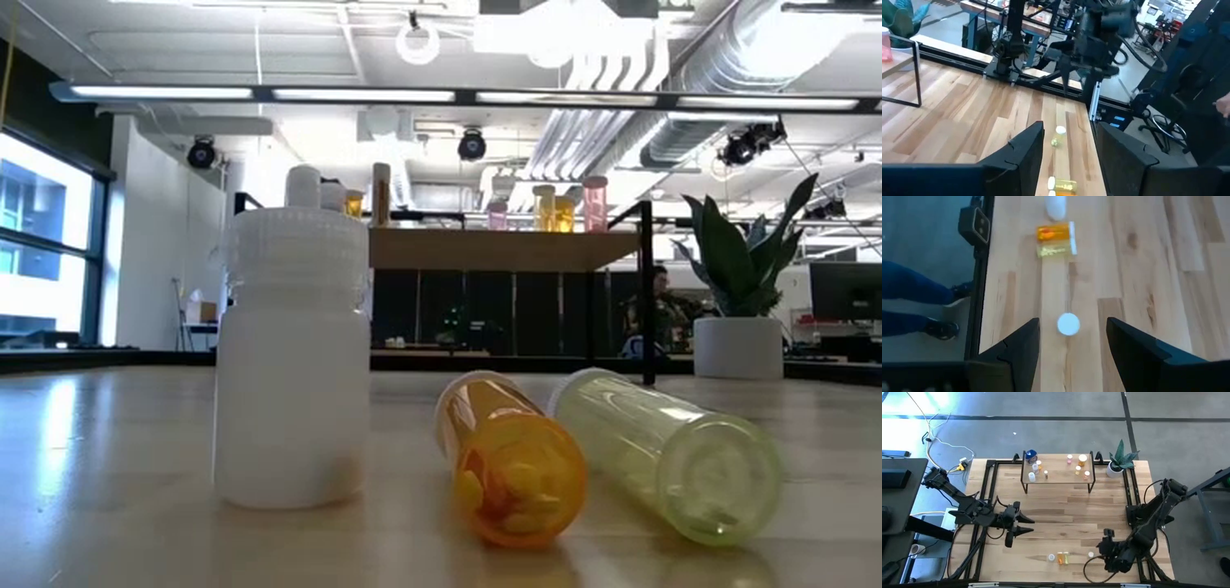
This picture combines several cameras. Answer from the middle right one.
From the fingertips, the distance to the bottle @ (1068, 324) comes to 102 mm.
